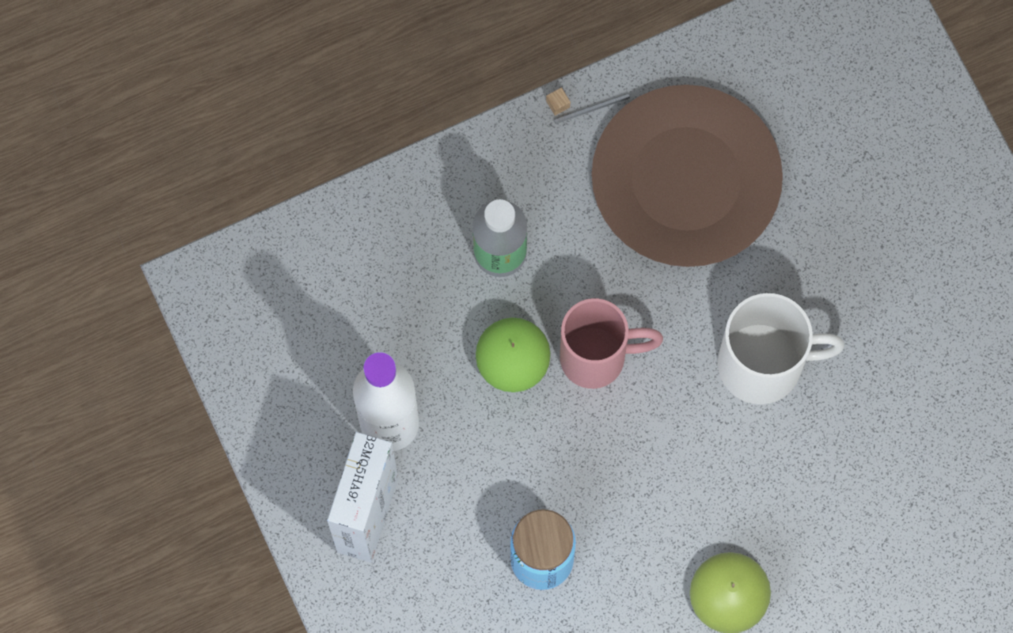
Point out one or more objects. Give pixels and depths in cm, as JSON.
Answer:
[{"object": "jar", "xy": [542, 549], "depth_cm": 284.5}, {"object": "plate", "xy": [687, 176], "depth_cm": 305.8}]

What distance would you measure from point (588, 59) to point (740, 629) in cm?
125.8

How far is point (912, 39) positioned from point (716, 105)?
22.3 cm

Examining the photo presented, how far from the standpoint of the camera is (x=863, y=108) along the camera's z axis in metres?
3.081

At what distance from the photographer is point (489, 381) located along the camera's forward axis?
9.726 feet

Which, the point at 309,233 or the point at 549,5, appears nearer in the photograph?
the point at 309,233

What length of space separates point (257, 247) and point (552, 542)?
18.18 inches

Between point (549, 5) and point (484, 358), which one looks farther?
point (549, 5)

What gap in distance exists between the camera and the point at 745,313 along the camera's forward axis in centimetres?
295.4

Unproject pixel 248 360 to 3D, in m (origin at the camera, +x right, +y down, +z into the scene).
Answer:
(-0.263, 0.045, 3.012)

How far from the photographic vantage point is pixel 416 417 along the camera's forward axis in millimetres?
2941

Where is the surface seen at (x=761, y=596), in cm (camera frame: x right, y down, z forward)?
(25.0, 27.4, 288.5)

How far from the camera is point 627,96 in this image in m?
3.079

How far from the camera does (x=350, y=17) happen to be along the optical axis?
3979 mm

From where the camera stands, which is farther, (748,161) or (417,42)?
(417,42)

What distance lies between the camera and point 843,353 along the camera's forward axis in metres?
3.013

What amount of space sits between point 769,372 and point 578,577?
28.7 cm

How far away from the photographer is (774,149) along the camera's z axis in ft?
10.015
